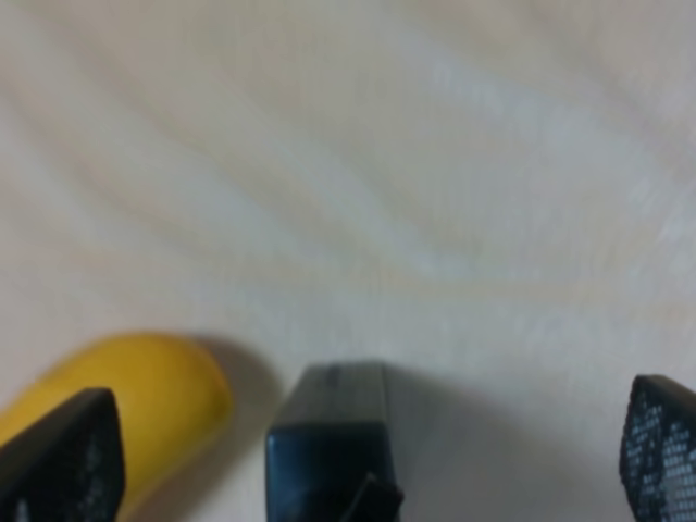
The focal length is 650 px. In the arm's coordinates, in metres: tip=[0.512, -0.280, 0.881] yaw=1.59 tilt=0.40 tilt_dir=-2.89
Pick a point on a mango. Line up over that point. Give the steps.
Mango: at (143, 402)
Spot straight below the gripper: (392, 336)
Error right in the picture ≈ -0.089 m
Error up in the picture ≈ -0.019 m
Picture right, in the arm's axes = (cos(yaw), sin(yaw)) = (cos(1.59), sin(1.59)) = (-0.019, 1.000)
Picture up, in the arm's axes = (-sin(yaw), cos(yaw)) = (-1.000, -0.019)
Move = error right · picture right + error up · picture up = -0.089 · (-0.019, 1.000) + (-0.019) · (-1.000, -0.019) = (0.021, -0.089) m
Goal = tip + move = (0.512, -0.280) + (0.021, -0.089) = (0.533, -0.369) m
Length of the move = √(0.021² + (-0.089)²) = 0.091 m
Lined up to begin with (within 0.02 m)? 0.091 ≥ 0.02, so no
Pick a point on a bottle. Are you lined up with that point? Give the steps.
Bottle: at (330, 434)
Spot straight below the gripper: (392, 336)
Error right in the picture ≈ -0.012 m
Error up in the picture ≈ -0.011 m
Picture right, in the arm's axes = (cos(yaw), sin(yaw)) = (cos(1.59), sin(1.59)) = (-0.019, 1.000)
Picture up, in the arm's axes = (-sin(yaw), cos(yaw)) = (-1.000, -0.019)
Move = error right · picture right + error up · picture up = -0.012 · (-0.019, 1.000) + (-0.011) · (-1.000, -0.019) = (0.011, -0.012) m
Goal = tip + move = (0.512, -0.280) + (0.011, -0.012) = (0.523, -0.292) m
Length of the move = √(0.011² + (-0.012)²) = 0.016 m
Lined up (within 0.02 m)? 0.016 < 0.02, so yes
